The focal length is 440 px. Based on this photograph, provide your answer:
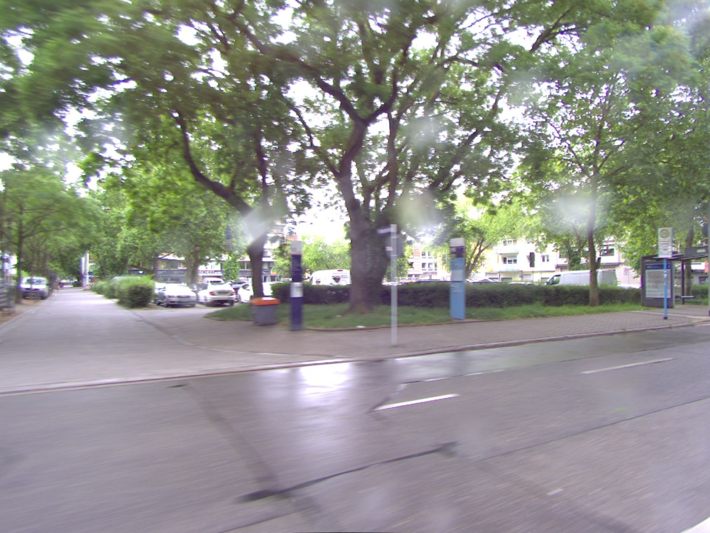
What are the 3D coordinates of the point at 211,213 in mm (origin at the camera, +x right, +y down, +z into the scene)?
(-15598, -5530, 47164)

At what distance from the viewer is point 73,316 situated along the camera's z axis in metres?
18.1

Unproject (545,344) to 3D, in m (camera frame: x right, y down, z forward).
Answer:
(4.59, 1.80, 10.59)

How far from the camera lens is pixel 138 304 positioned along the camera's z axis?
79.6 feet

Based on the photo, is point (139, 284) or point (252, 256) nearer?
point (252, 256)

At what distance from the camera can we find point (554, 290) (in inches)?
918

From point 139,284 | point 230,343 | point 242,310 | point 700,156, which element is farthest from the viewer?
point 139,284

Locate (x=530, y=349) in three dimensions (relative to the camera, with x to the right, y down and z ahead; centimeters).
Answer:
(385, 176, 966)

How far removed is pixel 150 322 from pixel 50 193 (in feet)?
37.3

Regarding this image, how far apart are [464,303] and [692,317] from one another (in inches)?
328

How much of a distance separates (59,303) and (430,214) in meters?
24.0

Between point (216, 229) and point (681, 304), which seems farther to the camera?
point (216, 229)

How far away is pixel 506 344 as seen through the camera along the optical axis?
1109 centimetres

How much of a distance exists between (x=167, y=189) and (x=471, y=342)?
2125 centimetres

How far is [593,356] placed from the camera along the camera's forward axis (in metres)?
8.65

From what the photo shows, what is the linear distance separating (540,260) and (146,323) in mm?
60333

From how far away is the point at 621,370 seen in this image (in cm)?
742

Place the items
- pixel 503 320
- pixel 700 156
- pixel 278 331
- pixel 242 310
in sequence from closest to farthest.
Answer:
pixel 278 331 → pixel 503 320 → pixel 242 310 → pixel 700 156

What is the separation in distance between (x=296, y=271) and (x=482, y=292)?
1012cm

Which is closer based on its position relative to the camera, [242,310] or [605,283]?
[242,310]

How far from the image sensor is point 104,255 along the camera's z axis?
7858 cm

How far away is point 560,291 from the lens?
22.9 meters

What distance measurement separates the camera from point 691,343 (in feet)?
34.6
